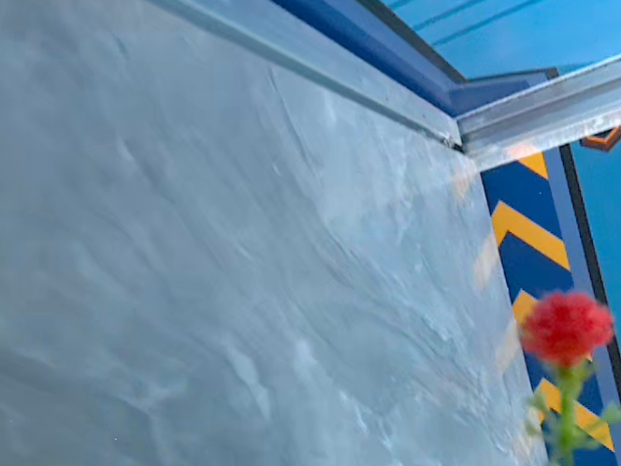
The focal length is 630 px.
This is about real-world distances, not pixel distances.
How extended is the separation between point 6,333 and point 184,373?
0.148 feet

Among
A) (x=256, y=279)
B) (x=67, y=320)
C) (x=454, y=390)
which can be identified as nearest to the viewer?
(x=67, y=320)

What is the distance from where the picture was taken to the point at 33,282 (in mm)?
132

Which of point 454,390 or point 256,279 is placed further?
point 454,390

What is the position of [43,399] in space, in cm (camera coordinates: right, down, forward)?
(-4.8, 3.0, 12.5)

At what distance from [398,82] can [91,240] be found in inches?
12.51

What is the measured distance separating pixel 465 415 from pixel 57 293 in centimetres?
25.3

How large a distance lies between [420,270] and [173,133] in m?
0.18

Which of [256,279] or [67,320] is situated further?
[256,279]

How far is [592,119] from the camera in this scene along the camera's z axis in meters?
0.54

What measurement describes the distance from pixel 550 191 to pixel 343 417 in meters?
0.43

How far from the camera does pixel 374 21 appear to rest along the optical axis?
351mm

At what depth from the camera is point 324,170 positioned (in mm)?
260

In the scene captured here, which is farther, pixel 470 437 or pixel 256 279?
pixel 470 437

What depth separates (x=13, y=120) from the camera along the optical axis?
0.459 feet

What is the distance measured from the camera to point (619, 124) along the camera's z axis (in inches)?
21.17

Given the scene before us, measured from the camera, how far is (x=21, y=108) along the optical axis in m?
0.14

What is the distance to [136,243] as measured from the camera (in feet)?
0.52

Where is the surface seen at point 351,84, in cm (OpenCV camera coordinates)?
(2.3, -6.8, 32.8)

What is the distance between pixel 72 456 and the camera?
12.6 centimetres

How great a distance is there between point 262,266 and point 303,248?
0.03 m

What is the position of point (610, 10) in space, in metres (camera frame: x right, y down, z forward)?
(0.205, -0.141, 0.417)

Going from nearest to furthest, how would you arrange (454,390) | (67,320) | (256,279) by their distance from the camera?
(67,320)
(256,279)
(454,390)
